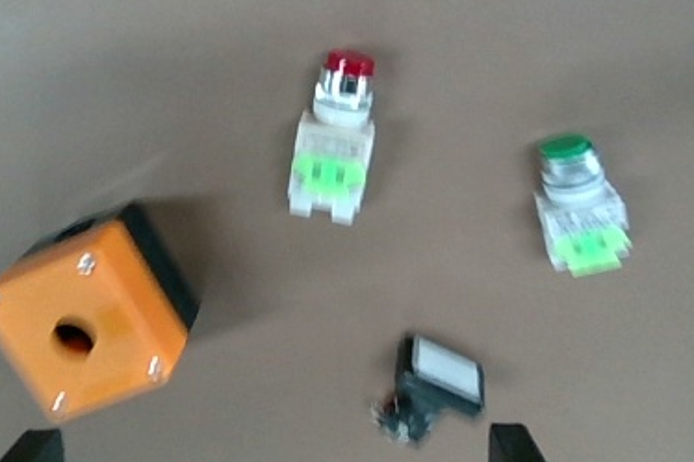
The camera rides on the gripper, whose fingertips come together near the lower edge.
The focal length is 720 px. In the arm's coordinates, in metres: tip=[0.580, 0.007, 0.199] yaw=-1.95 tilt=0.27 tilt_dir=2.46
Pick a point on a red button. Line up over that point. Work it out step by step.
Red button: pixel (334, 136)
Where the gripper would land: (337, 160)
Gap right in the picture ≈ -0.001 m
Gap up in the picture ≈ 0.013 m
Picture right, in the arm's axes = (cos(yaw), sin(yaw)) = (cos(-1.95), sin(-1.95)) = (-0.370, -0.929)
Picture up, in the arm's axes = (-sin(yaw), cos(yaw)) = (0.929, -0.370)
Move = gap right × picture right + gap up × picture up = -0.001 × (-0.370, -0.929) + 0.013 × (0.929, -0.370) = (0.012, -0.004) m
Target = tip + move = (0.580, 0.007) + (0.012, -0.004) = (0.592, 0.003) m
Length of the move = √(0.012² + (-0.004)²) = 0.013 m
Lined up already (within 0.02 m)? 0.013 < 0.02, so yes
